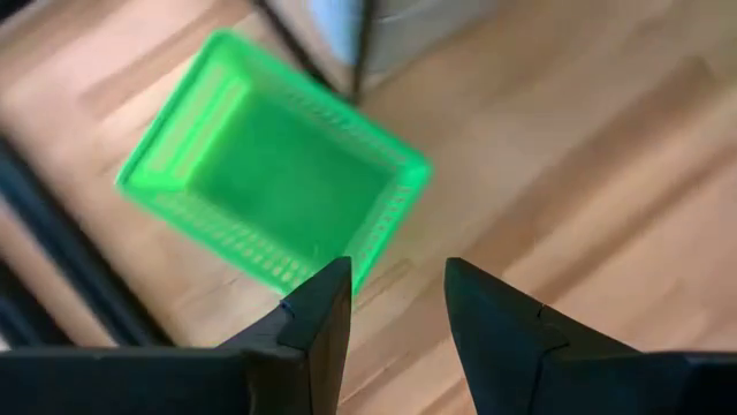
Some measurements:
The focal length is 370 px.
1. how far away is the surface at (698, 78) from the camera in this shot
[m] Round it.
It's 0.29 metres away.
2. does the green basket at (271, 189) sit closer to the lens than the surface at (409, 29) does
no
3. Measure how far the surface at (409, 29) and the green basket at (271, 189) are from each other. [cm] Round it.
Somewhere around 14 centimetres.
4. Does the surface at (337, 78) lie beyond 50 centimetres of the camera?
no
